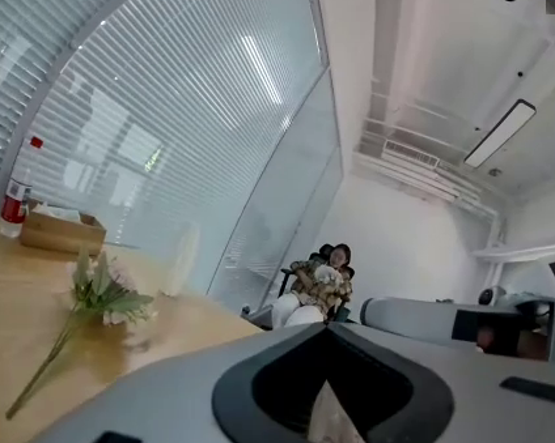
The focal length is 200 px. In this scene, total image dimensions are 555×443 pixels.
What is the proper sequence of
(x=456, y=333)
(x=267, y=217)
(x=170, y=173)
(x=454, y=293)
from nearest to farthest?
(x=456, y=333), (x=170, y=173), (x=267, y=217), (x=454, y=293)

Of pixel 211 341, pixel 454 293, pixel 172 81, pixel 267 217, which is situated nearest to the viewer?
pixel 211 341

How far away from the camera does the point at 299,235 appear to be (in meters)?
2.36

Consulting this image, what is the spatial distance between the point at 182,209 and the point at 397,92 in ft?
9.53

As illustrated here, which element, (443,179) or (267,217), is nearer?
(267,217)

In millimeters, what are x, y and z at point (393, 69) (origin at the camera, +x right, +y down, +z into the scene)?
(1324, -1941, 1841)

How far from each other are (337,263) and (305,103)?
4.313 ft

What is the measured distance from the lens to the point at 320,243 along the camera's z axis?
10.446ft

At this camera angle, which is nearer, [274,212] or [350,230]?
[274,212]

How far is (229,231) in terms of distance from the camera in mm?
1234

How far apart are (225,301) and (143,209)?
979 millimetres

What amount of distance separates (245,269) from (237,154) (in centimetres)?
88.3

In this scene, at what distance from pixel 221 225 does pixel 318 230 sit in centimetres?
216.6

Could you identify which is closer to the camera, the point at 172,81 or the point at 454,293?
the point at 172,81

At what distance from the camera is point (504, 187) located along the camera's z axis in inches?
73.64

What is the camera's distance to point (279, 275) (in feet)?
7.45

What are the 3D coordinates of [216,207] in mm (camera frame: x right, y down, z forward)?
(-322, -76, 1062)

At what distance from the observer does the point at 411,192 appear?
300.4cm

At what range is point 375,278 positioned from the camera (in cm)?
279.6

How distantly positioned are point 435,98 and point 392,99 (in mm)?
617

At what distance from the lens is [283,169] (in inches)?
57.82

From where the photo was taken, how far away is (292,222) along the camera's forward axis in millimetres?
2038

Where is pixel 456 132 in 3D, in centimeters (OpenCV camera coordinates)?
(250.3, -136.7, 200.2)
